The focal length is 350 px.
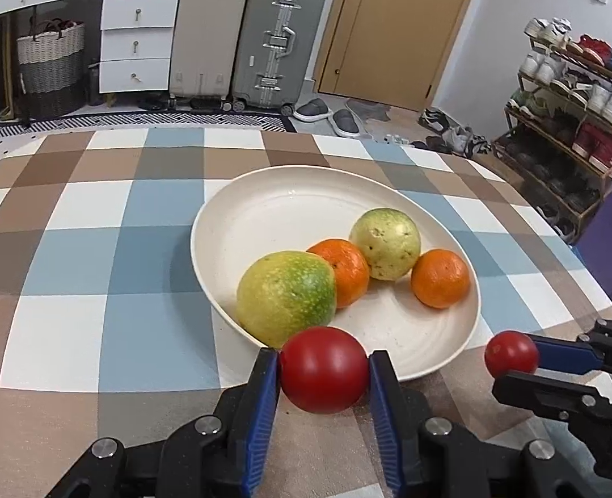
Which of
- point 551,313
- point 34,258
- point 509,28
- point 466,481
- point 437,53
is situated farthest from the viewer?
point 437,53

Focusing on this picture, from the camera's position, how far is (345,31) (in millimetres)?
1855

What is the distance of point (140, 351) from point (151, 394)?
2.6 centimetres

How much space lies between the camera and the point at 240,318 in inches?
6.50

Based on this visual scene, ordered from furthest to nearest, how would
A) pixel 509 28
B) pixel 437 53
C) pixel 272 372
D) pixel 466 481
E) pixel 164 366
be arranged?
pixel 437 53 > pixel 509 28 > pixel 164 366 > pixel 272 372 > pixel 466 481

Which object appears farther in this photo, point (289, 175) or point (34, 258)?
point (289, 175)

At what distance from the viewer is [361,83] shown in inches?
83.74

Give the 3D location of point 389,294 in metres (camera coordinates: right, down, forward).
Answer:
(0.058, 0.031, 0.235)

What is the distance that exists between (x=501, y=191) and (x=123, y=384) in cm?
50.4

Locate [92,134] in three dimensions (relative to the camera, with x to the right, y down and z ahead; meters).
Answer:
(-0.242, -0.132, 0.327)

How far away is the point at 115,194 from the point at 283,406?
0.216 m

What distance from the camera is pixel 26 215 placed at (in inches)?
8.53

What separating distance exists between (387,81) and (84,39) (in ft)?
6.159

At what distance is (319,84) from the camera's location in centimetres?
208.2

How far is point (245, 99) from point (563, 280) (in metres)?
1.563

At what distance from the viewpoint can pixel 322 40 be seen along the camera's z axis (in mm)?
1872

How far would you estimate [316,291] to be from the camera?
0.520 ft

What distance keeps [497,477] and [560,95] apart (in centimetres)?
169.5

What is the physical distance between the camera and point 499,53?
5.476 ft

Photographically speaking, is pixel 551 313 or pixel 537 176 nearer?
pixel 551 313

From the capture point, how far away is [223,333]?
189 mm

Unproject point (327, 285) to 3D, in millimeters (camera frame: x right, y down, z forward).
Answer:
(10, 17, 163)

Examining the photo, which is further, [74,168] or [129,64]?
[129,64]
